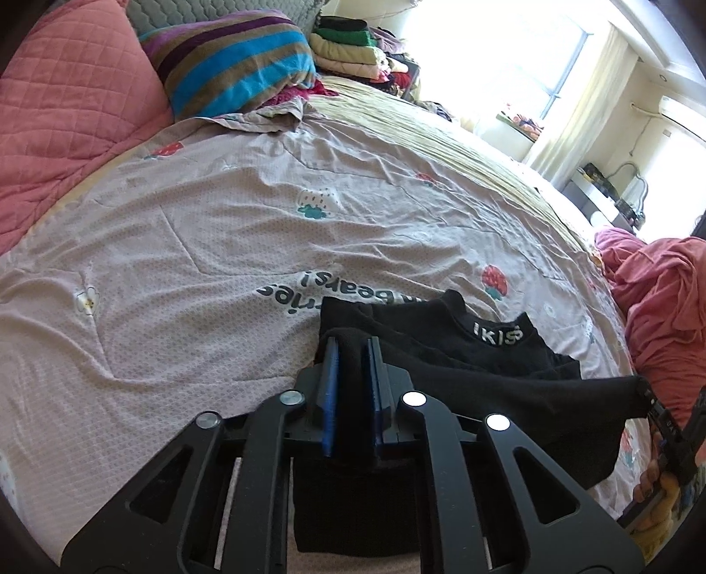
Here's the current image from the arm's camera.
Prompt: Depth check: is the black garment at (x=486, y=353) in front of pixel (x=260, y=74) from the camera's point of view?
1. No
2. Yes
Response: 2.

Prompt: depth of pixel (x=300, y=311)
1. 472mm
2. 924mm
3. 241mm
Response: 3.

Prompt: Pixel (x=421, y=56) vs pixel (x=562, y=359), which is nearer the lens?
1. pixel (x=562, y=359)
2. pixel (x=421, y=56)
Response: 1.

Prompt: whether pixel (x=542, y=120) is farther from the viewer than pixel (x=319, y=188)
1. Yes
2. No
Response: 1.

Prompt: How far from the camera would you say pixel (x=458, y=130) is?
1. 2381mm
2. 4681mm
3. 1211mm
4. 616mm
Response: 3.

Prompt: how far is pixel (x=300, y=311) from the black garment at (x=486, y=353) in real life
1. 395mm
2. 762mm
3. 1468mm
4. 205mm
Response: 4.

